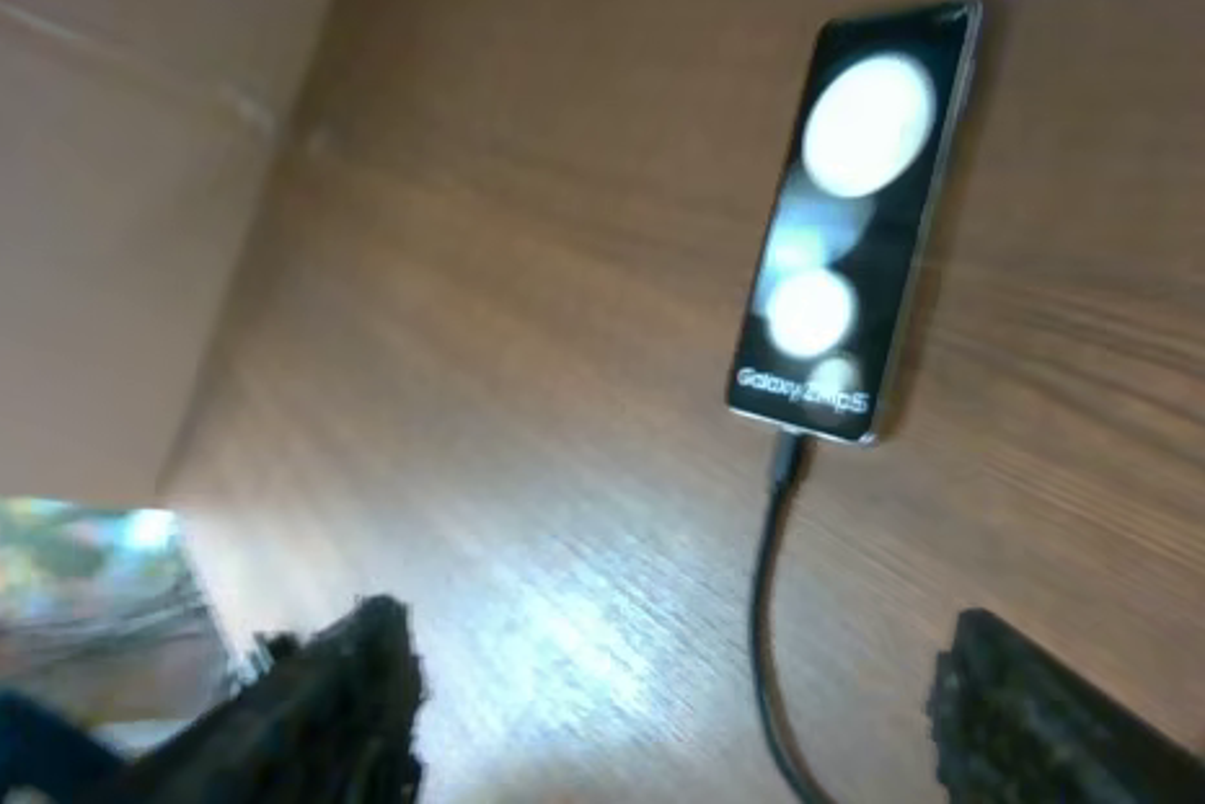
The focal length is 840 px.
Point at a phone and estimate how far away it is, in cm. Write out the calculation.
Location: (890, 65)
Edges: (796, 427), (905, 12)
Span in the image = √((905 − 796)² + (427 − 12)²) = 429 px
Real span ≈ 16.6 cm
Distance from the camera = focal length × real span ÷ span in the image = 840 × 16.6 ÷ 429 = 32.5 cm
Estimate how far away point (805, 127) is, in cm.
34.8
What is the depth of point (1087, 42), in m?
0.28
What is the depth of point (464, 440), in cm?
47.5
